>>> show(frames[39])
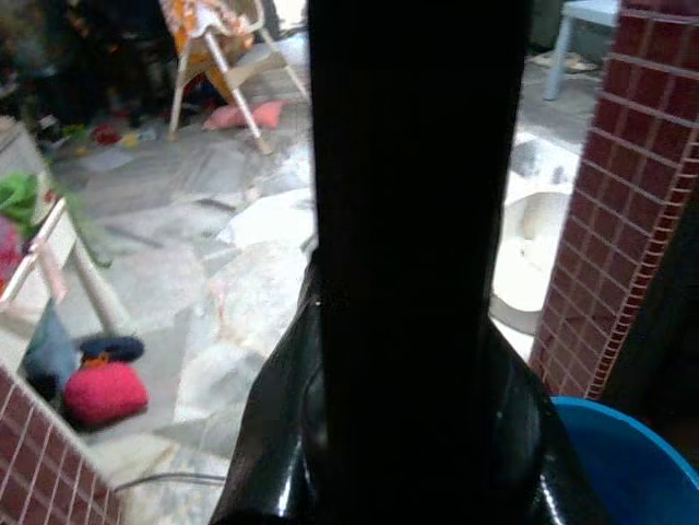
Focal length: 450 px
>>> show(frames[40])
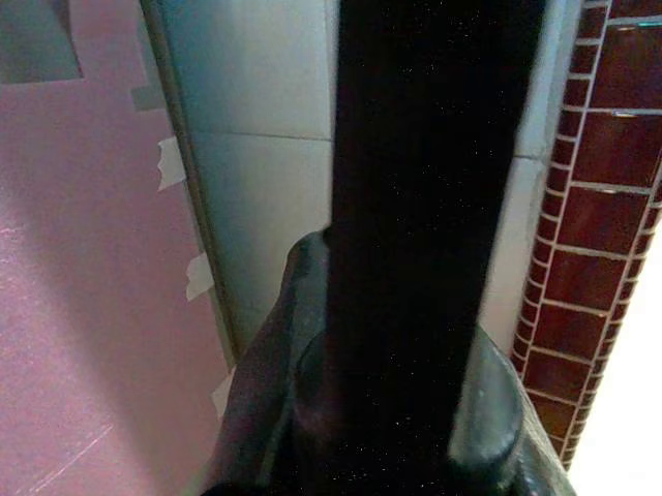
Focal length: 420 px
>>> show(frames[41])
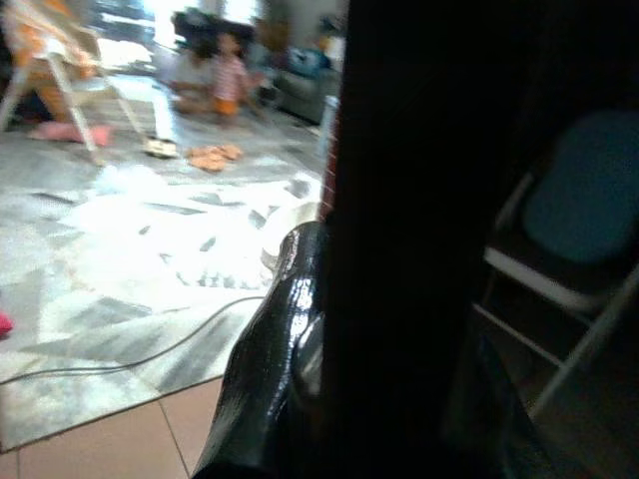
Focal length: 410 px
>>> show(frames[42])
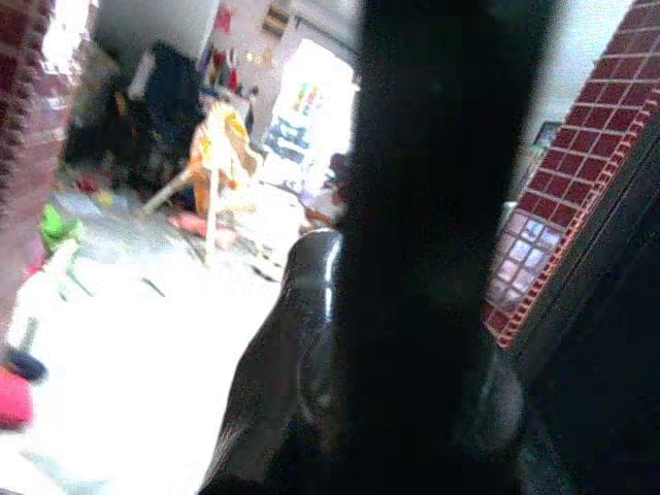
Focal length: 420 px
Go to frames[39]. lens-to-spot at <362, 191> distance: 2.3 inches
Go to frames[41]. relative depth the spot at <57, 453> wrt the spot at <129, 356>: -9.8 inches
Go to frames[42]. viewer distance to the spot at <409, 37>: 2.2 inches
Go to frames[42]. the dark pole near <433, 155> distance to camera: 2.3 inches
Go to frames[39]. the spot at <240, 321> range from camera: 46.9 inches
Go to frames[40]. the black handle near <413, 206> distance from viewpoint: 2.2 inches
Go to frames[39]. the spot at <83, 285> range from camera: 41.0 inches
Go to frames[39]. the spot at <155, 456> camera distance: 36.0 inches
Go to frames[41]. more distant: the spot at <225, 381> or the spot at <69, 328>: the spot at <69, 328>
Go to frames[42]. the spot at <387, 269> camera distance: 2.5 inches
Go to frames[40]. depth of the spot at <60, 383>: 11.1 inches
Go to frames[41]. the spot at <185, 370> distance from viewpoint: 44.1 inches
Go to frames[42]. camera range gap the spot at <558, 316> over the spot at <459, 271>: 29.6 inches
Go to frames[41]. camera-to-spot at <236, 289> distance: 57.6 inches
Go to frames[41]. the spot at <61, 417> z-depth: 37.6 inches
